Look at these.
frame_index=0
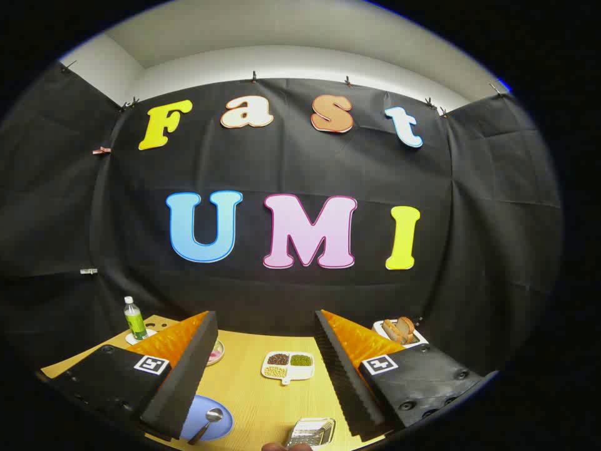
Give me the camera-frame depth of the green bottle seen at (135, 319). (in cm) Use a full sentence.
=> The camera is separated from the green bottle seen at (135, 319) by 44.7cm.
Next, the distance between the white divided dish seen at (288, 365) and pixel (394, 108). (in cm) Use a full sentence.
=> The 3D distance between the white divided dish seen at (288, 365) and pixel (394, 108) comes to 135.4cm.
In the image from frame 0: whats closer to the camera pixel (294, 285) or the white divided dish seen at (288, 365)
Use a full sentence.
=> In the depth comparison of pixel (294, 285) and the white divided dish seen at (288, 365), the closer one is the white divided dish seen at (288, 365).
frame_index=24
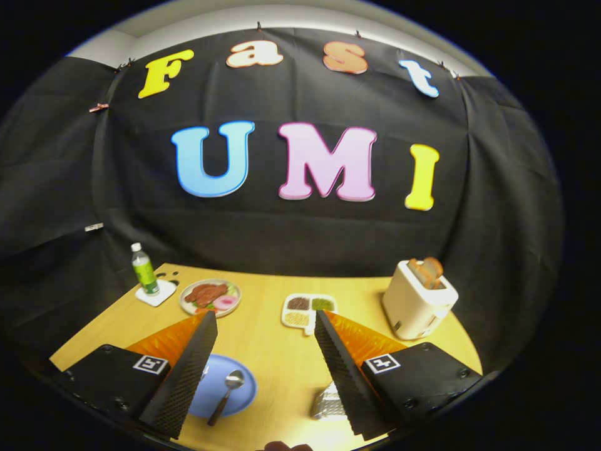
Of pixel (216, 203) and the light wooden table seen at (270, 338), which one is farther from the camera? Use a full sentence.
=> For the light wooden table seen at (270, 338) versus pixel (216, 203), the deeper object is pixel (216, 203).
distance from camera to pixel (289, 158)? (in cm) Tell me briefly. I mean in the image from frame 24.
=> The camera is separated from pixel (289, 158) by 68.5cm.
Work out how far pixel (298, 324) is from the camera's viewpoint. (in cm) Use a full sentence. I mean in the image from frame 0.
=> As far as I can tell, pixel (298, 324) is 76.2cm from the camera.
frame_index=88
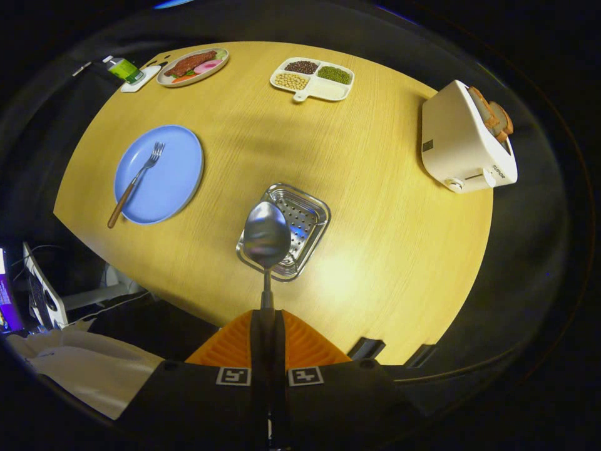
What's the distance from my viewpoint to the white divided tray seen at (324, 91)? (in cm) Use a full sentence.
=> The depth of the white divided tray seen at (324, 91) is 31.1cm.
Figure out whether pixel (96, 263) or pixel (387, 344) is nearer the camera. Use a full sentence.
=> Pixel (387, 344) and pixel (96, 263) differ in depth, and the closer of them is pixel (387, 344).
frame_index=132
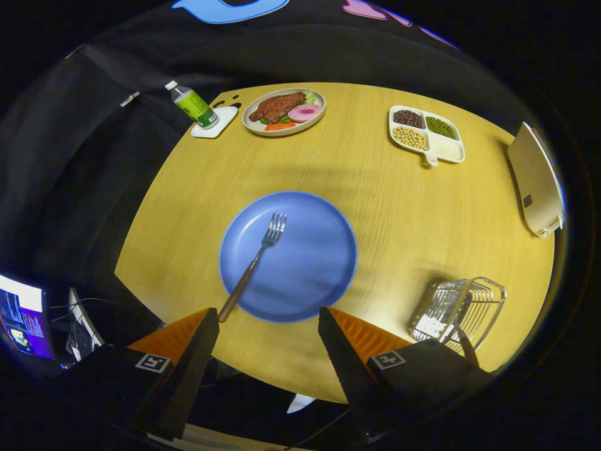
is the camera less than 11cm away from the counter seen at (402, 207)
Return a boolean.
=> false
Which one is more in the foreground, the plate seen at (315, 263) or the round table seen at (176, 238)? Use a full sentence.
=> The plate seen at (315, 263) and the round table seen at (176, 238) differ in depth, and the closer of them is the plate.
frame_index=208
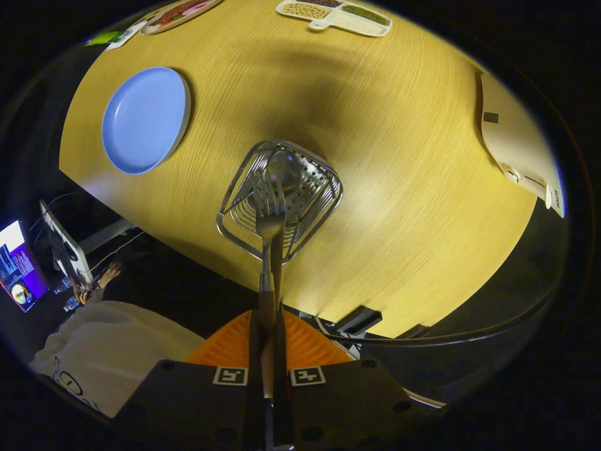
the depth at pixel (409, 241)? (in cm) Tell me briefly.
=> The depth at pixel (409, 241) is 24.7cm.
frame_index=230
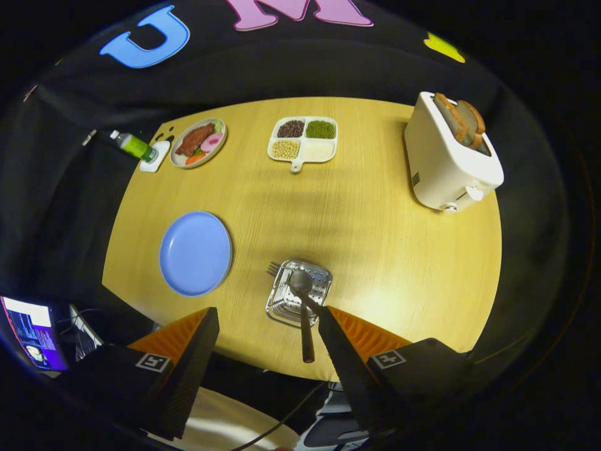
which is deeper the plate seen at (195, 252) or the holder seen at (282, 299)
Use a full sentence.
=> Comparing the plate seen at (195, 252) with the holder seen at (282, 299), the object at greater depth is the plate.
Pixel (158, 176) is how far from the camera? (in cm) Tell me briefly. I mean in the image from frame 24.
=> The image puts pixel (158, 176) at a depth of 66.9cm.
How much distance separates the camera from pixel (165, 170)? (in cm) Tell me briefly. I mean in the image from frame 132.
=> The camera is separated from pixel (165, 170) by 47.7cm.
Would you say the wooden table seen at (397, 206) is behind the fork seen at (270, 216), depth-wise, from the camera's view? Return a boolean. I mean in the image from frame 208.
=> true
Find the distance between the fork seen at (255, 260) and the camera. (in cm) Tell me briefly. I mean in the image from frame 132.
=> The fork seen at (255, 260) is at a depth of 29.1cm.
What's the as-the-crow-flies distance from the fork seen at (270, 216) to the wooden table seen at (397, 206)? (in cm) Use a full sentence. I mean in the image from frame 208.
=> In the real scene, the fork seen at (270, 216) and the wooden table seen at (397, 206) are separated by 15.7cm, point to point.
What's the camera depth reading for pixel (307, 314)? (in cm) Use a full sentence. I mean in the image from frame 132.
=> As far as I can tell, pixel (307, 314) is 24.7cm from the camera.
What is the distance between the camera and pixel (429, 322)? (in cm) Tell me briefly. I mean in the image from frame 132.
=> The image puts pixel (429, 322) at a depth of 19.2cm.
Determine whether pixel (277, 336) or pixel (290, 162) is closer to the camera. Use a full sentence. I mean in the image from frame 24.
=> Of pixel (277, 336) and pixel (290, 162), nearest the camera position is pixel (277, 336).
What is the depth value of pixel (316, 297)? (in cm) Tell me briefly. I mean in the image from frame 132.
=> Measured from the camera, pixel (316, 297) is 26.3cm away.
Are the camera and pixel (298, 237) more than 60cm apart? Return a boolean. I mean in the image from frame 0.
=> true
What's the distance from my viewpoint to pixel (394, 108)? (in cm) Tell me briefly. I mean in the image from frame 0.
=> Along the camera's viewing axis, pixel (394, 108) is 82.8cm out.
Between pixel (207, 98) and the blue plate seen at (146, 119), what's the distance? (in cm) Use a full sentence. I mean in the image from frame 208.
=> The blue plate seen at (146, 119) lies at a distance from pixel (207, 98) of about 11.6cm.
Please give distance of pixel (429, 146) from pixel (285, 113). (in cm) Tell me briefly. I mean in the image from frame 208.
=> The estimated distance from pixel (285, 113) to pixel (429, 146) is 17.2cm.
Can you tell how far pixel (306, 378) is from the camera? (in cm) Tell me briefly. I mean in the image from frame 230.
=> Along the camera's viewing axis, pixel (306, 378) is 29.2cm out.
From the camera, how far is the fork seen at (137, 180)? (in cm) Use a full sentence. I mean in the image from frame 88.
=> The distance from the camera to the fork seen at (137, 180) is 29.6cm.
